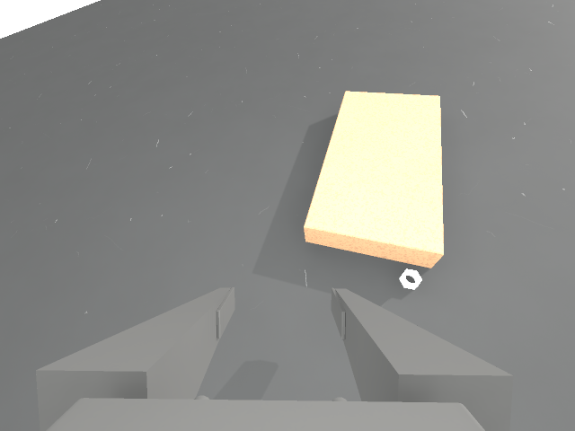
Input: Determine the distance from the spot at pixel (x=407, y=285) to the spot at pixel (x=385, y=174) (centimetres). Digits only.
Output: 9.4
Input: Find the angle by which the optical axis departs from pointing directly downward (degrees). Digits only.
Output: 34
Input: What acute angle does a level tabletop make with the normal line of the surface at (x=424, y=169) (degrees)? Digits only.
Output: 90
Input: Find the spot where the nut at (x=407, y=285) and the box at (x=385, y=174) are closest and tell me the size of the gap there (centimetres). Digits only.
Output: 0.7
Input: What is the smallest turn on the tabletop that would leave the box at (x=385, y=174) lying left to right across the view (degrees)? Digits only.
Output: 73
